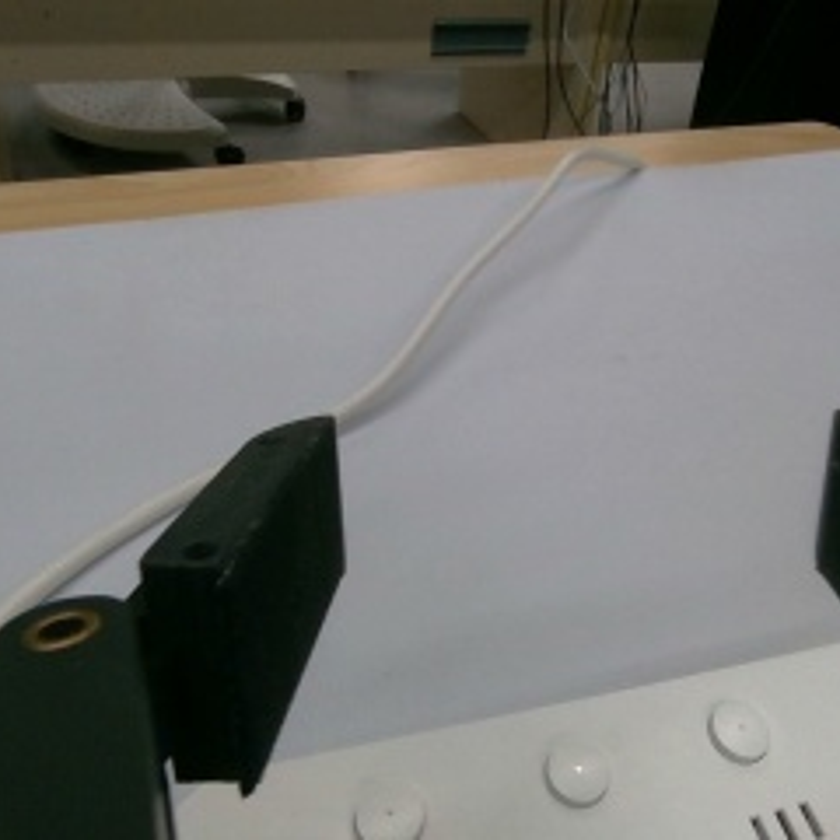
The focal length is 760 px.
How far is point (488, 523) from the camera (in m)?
0.258
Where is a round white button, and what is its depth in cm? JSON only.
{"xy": [575, 761], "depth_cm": 16.8}
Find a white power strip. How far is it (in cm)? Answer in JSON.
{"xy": [782, 747], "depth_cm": 17.9}
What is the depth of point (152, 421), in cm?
27.2
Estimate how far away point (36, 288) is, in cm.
32.0
